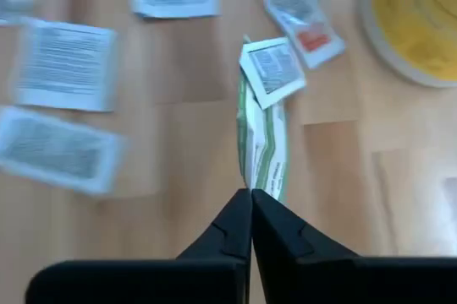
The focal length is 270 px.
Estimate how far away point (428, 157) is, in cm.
18.3
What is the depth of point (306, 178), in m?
0.165
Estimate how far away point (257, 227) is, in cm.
8.7
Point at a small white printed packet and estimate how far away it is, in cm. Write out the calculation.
Position in the image: (63, 79)
Opposite edges: (20, 61), (114, 70)
Span in pixels = sqrt((114 - 20)**2 + (70 - 61)**2) = 94 px
Physical span ~ 5.0 cm
Depth = focal length * physical span / span in pixels = 270 * 5.0 / 94 = 14.4 cm
